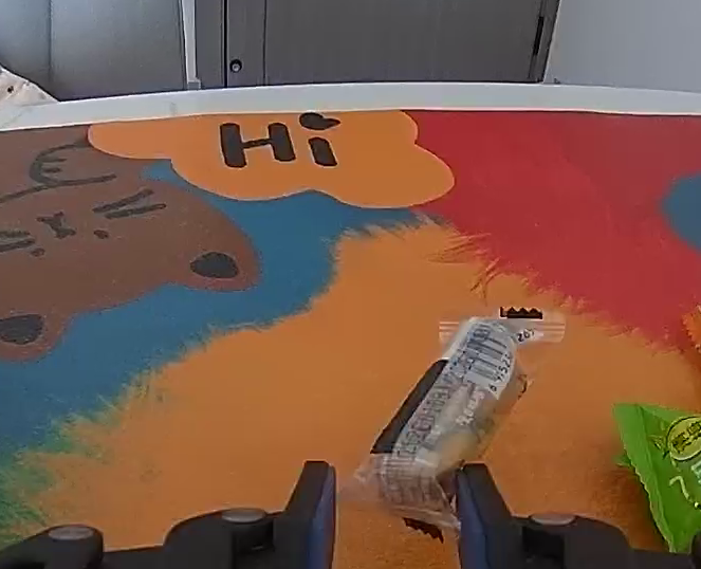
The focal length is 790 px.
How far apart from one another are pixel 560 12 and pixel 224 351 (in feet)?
5.87

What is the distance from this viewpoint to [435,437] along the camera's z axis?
15.2 cm

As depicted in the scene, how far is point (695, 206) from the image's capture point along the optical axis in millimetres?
330

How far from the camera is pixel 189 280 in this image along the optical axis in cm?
26.8

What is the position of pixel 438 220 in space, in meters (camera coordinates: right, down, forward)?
(0.034, -0.025, 0.305)

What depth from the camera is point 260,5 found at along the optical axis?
1.74 m

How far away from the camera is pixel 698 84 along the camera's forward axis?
126.2cm

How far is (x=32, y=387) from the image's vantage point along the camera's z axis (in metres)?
0.22

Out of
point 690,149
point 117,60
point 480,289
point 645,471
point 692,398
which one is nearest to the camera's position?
point 645,471

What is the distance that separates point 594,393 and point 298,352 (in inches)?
3.67

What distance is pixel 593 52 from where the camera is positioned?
1.66 meters

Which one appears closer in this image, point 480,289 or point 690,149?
point 480,289

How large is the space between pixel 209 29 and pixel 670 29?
101.7cm

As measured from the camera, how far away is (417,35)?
1843 mm

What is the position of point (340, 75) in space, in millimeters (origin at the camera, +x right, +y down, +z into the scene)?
(-26, -509, 1882)

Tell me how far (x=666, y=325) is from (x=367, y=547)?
141mm

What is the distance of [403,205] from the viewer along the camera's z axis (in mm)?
313

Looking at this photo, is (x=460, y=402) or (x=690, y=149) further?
(x=690, y=149)

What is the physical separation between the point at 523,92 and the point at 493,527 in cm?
33.8

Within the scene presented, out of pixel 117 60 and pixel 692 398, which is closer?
pixel 692 398

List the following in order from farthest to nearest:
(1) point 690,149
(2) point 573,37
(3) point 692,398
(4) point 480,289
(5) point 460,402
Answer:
(2) point 573,37
(1) point 690,149
(4) point 480,289
(3) point 692,398
(5) point 460,402

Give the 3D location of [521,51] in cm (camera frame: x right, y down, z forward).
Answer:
(42.8, -59.1, 190.2)

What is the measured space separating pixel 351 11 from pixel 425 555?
5.706ft
